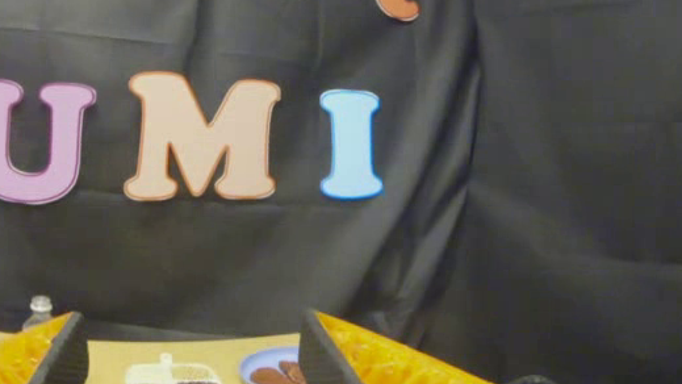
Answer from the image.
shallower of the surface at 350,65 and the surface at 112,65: the surface at 112,65
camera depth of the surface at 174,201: 90.5 cm
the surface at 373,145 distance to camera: 115.0 cm
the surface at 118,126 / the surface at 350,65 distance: 64.4 cm
